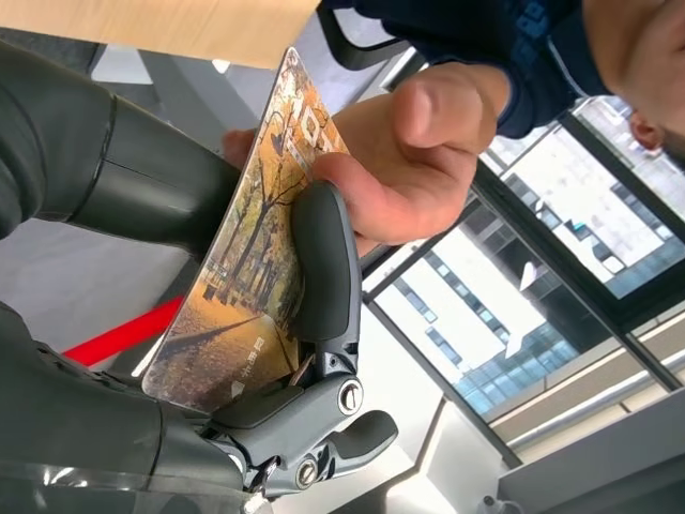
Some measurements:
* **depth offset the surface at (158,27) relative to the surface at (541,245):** -2.82 m
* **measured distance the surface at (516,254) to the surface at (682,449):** 1.45 m
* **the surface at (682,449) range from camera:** 2.69 m
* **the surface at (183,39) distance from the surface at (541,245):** 3.17 m
